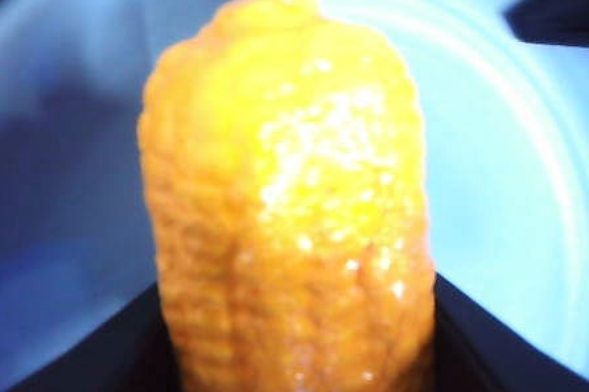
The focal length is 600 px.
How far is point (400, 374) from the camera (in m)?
0.089
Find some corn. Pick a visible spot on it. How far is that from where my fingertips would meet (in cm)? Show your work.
Where the fingertips would meet: pixel (307, 276), depth ≈ 12.3 cm
Corn: pixel (287, 226), depth ≈ 8.2 cm
Ahead = object depth - fingertip depth = 8.2 - 12.3 = -4.1 cm
Right of the fingertips ≈ -0.3 cm
Down from the fingertips ≈ -1.7 cm
Distance = √(ahead² + right² + down²) = √((-4.1)² + (-0.3)² + (-1.7)²) = 4.4 cm
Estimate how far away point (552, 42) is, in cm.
15.9
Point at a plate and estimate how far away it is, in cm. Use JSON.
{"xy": [557, 186], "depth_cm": 19.4}
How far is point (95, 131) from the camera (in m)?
0.178
